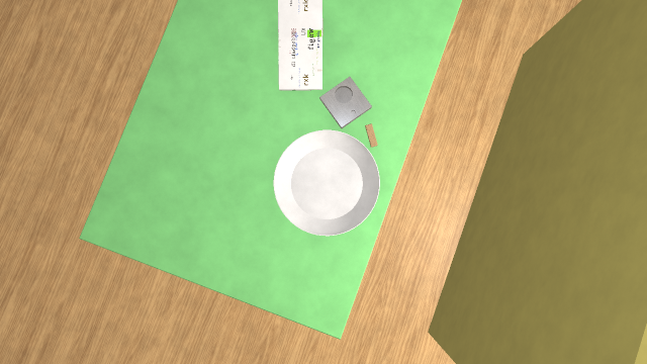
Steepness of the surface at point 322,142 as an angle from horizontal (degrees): 32°
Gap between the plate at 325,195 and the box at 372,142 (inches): 0.9 inches
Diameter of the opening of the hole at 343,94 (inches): 1.6 inches
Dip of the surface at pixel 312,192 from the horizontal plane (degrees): 0°
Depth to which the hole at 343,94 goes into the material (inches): 0.5 inches
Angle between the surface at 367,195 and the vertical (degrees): 57°
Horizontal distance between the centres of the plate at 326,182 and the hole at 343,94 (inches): 8.0 inches
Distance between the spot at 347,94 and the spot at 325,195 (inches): 9.2 inches
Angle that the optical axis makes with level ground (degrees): 84°
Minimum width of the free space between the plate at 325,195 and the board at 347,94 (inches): 0.7 inches
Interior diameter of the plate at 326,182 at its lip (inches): 9.0 inches
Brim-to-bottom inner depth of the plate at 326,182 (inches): 1.0 inches
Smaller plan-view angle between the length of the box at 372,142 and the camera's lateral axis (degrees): 75°
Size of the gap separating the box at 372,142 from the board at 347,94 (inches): 1.0 inches
